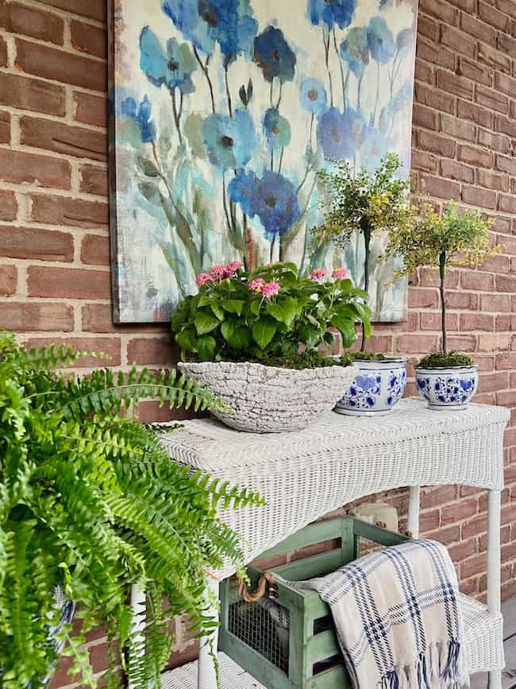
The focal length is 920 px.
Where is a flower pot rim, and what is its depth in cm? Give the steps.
Location: (265, 365)
Edges: (178, 362), (351, 367)
Apparent size = sqrt((351 - 178)**2 + (367 - 362)**2) = 173 px
Actual size ~ 35.0 cm
Distance = focal length * actual size / apparent size = 920 * 35.0 / 173 = 186.1 cm
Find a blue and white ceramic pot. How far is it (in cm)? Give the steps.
Location: (375, 388)
Edges: (339, 413), (406, 362)
Apparent size = sqrt((406 - 339)**2 + (413 - 362)**2) = 84 px
Actual size ~ 18.9 cm
Distance = focal length * actual size / apparent size = 920 * 18.9 / 84 = 207.0 cm
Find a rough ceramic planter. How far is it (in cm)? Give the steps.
Location: (271, 393)
Edges: (181, 368), (338, 396)
Apparent size = sqrt((338 - 181)**2 + (396 - 368)**2) = 159 px
Actual size ~ 31.7 cm
Distance = focal length * actual size / apparent size = 920 * 31.7 / 159 = 183.4 cm
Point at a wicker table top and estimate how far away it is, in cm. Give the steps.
Location: (341, 462)
Edges: (175, 458), (501, 441)
Apparent size = sqrt((501 - 175)**2 + (458 - 441)**2) = 326 px
Actual size ~ 67.2 cm
Distance = focal length * actual size / apparent size = 920 * 67.2 / 326 = 189.6 cm
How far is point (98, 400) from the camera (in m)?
1.550
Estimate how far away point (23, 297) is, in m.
1.864
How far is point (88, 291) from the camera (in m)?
1.950
